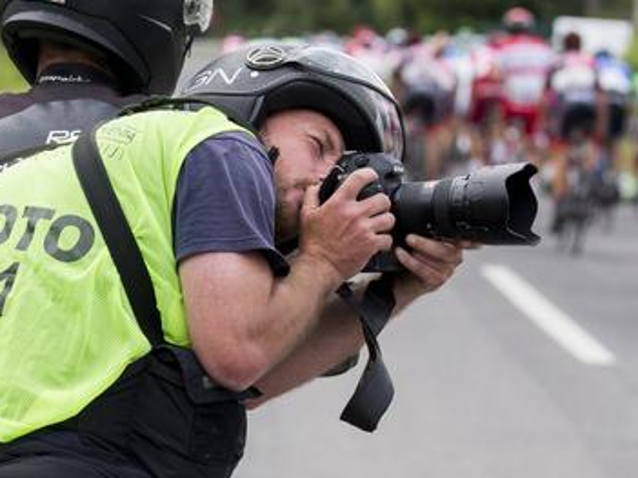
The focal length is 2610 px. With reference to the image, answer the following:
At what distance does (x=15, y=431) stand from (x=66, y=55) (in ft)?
3.07

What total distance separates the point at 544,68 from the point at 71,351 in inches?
954

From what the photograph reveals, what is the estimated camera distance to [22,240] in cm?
366

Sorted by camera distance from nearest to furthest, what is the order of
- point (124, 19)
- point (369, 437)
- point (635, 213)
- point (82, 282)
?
point (82, 282)
point (124, 19)
point (369, 437)
point (635, 213)

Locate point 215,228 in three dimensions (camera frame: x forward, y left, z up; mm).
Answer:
(3619, 144, 15)

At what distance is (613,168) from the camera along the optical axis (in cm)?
2505

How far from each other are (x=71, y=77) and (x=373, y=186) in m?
0.76

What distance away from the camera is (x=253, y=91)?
393 centimetres

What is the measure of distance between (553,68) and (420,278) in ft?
70.3

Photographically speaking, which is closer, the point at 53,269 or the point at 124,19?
the point at 53,269

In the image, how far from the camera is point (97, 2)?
14.1 feet

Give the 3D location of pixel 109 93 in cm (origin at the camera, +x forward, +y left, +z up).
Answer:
(430, 35, 24)

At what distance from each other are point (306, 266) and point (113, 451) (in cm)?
38

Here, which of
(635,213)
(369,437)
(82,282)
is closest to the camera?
(82,282)

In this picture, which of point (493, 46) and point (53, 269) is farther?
point (493, 46)

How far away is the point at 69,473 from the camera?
11.8 ft

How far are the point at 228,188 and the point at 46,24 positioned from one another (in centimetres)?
78

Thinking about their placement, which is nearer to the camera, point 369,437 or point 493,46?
point 369,437

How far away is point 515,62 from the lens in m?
27.8

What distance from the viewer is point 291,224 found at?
3936 millimetres

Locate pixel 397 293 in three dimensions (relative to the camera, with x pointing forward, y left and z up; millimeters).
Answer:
(4081, -122, -85)

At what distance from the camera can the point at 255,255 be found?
3.66m

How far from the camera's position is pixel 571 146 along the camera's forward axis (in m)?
23.7
